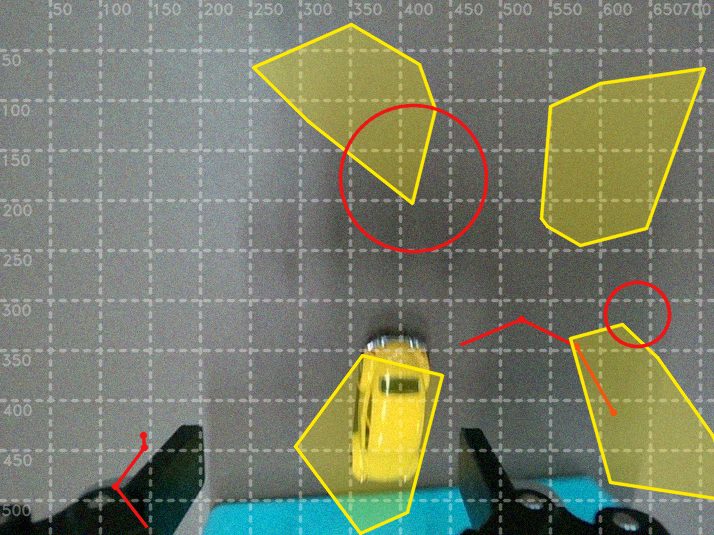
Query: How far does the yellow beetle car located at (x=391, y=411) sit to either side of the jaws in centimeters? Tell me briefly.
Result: About 2.9 cm to the right, I think.
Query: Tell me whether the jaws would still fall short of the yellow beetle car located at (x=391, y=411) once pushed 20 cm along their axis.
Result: No.
